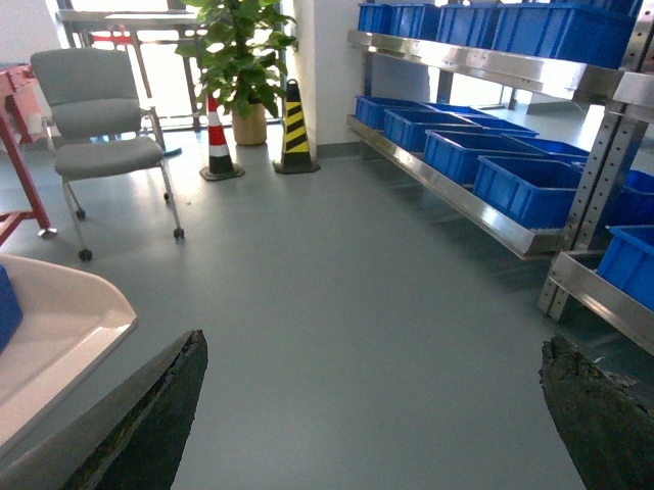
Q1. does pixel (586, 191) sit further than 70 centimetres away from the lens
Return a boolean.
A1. true

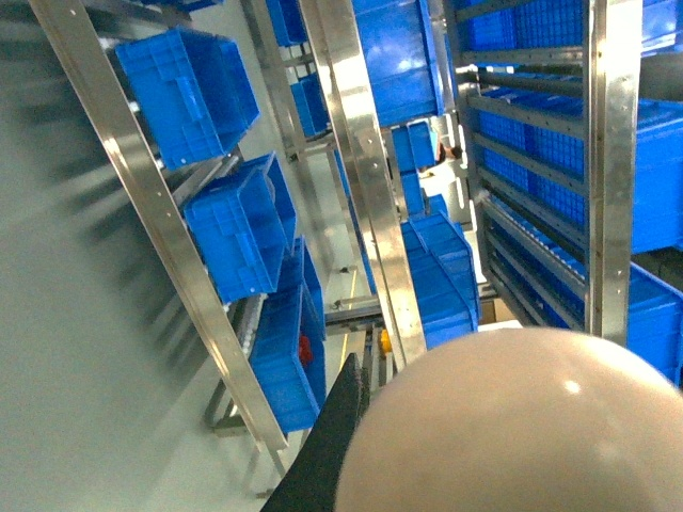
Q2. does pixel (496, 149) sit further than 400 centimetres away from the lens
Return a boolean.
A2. false

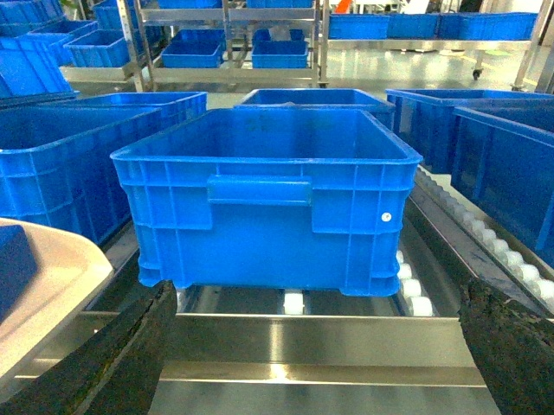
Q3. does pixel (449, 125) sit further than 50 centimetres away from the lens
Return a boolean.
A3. true

